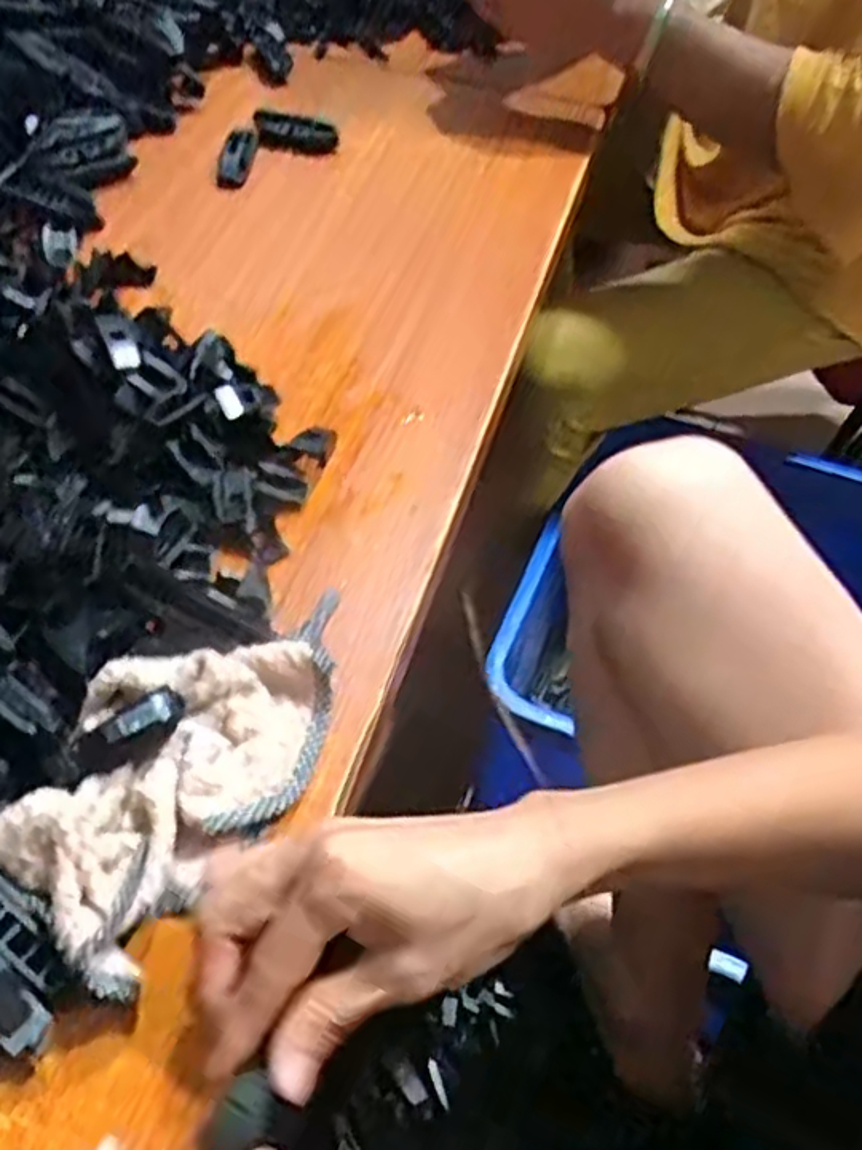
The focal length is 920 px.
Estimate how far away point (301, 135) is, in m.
0.704
